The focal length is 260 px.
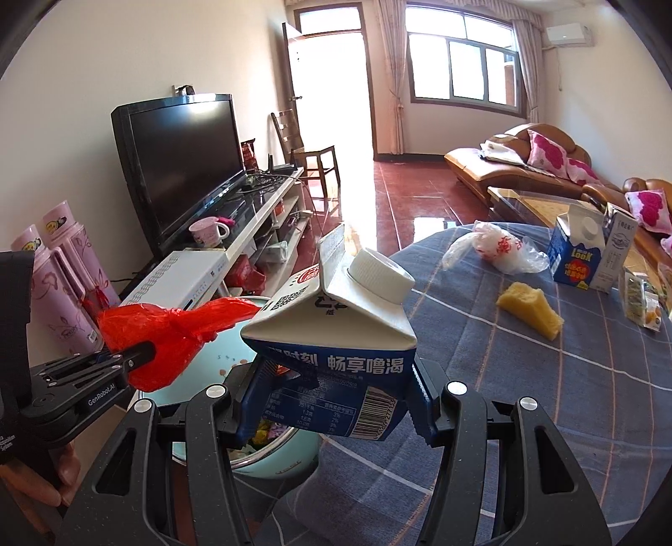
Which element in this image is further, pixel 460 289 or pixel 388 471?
pixel 460 289

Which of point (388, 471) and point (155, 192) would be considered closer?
point (388, 471)

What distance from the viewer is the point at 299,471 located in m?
0.282

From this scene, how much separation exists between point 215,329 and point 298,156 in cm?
226.8

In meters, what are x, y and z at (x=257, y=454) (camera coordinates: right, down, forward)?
(-0.059, 0.142, 0.164)

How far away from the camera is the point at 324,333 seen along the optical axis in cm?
8.7

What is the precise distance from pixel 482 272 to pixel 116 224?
1007 mm

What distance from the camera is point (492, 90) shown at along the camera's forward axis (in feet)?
7.957

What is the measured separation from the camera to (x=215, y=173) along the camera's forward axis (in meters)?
0.980

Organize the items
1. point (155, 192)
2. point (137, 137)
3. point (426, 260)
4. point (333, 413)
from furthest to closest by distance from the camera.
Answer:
point (155, 192) > point (137, 137) > point (426, 260) > point (333, 413)

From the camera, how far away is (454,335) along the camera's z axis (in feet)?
0.760

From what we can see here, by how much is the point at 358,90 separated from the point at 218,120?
263.0 cm

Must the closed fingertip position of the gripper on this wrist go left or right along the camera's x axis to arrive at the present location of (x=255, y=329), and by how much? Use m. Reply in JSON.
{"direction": "left", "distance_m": 0.029}

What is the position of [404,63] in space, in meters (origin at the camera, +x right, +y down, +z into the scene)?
(0.909, -2.664, 2.356)

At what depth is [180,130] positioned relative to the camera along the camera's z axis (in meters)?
0.697

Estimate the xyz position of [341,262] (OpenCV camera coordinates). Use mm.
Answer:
(4, -6, 108)

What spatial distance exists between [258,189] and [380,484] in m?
1.329

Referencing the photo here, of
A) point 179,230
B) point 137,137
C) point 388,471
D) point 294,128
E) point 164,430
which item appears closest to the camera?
point 164,430

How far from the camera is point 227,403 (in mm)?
71

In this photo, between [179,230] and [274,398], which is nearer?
[274,398]

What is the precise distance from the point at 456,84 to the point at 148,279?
3.895 metres

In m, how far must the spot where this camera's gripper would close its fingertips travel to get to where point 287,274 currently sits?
1.160

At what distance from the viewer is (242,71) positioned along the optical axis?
1361 millimetres

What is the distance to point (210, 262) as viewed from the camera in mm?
631

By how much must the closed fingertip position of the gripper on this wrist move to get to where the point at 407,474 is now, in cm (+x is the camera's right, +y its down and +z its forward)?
(5.0, 9.8, 0.3)

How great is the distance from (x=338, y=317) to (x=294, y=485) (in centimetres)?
37.8

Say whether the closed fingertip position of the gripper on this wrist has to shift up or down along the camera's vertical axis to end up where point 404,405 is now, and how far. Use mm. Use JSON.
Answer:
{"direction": "down", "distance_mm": 18}
